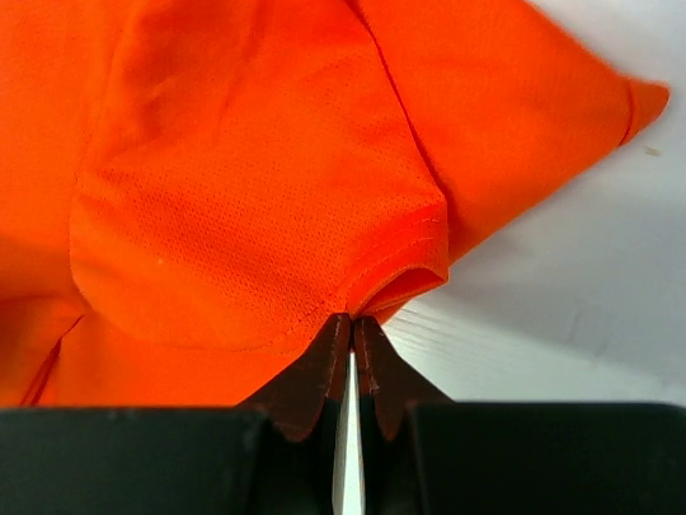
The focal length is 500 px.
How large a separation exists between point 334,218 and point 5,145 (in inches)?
5.03

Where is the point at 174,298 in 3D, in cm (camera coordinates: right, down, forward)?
(-5.6, 1.3, 16.7)

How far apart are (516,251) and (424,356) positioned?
51mm

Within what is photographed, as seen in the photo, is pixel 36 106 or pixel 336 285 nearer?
pixel 336 285

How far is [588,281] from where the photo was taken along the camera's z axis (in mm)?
153

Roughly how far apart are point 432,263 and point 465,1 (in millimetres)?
67

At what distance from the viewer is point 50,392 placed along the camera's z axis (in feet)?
0.688

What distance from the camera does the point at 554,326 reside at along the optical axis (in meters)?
0.161

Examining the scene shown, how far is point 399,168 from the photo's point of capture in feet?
0.456

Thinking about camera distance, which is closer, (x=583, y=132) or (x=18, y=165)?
(x=583, y=132)

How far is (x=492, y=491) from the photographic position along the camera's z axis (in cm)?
3.0

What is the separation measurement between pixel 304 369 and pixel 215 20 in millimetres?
110

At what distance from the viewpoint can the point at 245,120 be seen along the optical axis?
0.154m

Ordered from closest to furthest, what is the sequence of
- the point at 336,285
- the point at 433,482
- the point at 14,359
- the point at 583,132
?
the point at 433,482, the point at 583,132, the point at 336,285, the point at 14,359

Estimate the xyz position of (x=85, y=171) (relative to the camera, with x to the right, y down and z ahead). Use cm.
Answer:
(-8.8, -2.9, 17.1)

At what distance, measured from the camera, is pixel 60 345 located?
20.3 cm

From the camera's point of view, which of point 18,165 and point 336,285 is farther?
point 18,165

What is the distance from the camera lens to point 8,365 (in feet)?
0.685

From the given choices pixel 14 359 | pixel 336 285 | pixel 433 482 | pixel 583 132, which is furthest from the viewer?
pixel 14 359

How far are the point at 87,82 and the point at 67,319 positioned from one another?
90 millimetres

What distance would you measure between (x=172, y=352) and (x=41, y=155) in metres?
0.085

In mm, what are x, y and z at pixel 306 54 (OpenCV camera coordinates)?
(-11, -59, 145)

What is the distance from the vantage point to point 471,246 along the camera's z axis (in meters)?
0.152
